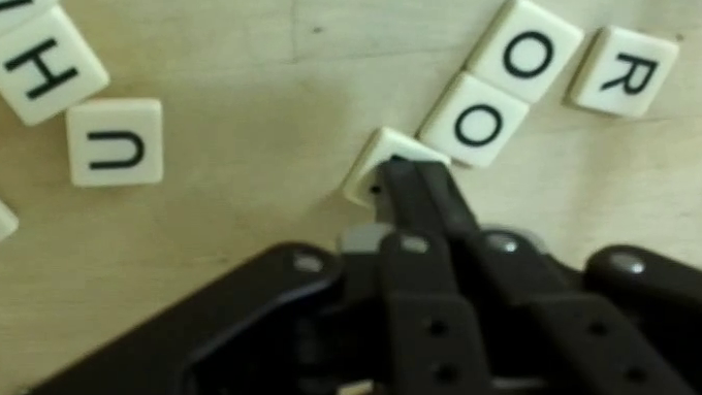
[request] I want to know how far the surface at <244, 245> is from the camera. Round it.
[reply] 18 cm.
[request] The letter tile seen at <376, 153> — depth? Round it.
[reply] 17 cm.
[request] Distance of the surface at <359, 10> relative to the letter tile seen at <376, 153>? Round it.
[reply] 3 cm.
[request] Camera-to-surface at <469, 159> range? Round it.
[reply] 18 cm.
